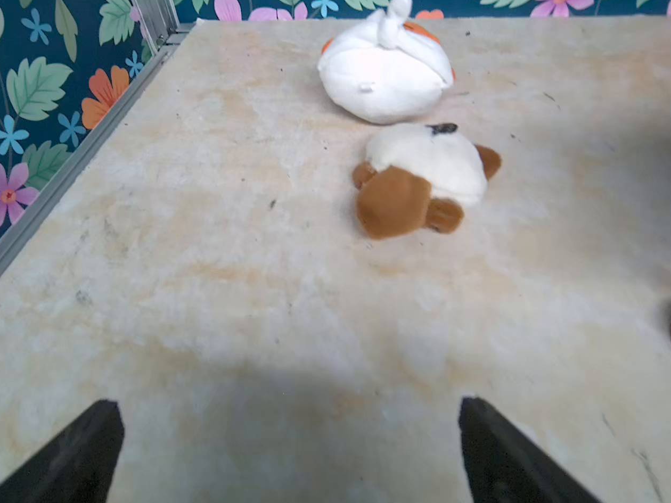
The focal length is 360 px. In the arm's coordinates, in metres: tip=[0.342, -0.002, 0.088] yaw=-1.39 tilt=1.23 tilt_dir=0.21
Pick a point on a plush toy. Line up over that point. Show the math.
Plush toy: at (424, 173)
Spot straight below the gripper: (311, 476)
Gap right in the image ≈ 0.074 m
Gap up in the image ≈ 0.133 m
Image right, in the arm's axes = (cos(yaw), sin(yaw)) = (cos(-1.39), sin(-1.39)) = (0.180, -0.984)
Image up, in the arm's axes = (-sin(yaw), cos(yaw)) = (0.984, 0.180)
Move = gap right × image right + gap up × image up = 0.074 × (0.180, -0.984) + 0.133 × (0.984, 0.180) = (0.144, -0.049) m
New position = tip + move = (0.342, -0.002) + (0.144, -0.049) = (0.486, -0.051) m
Distance to move = √(0.144² + (-0.049)²) = 0.152 m
Lined up before the move (within 0.02 m)? 0.152 ≥ 0.02, so no
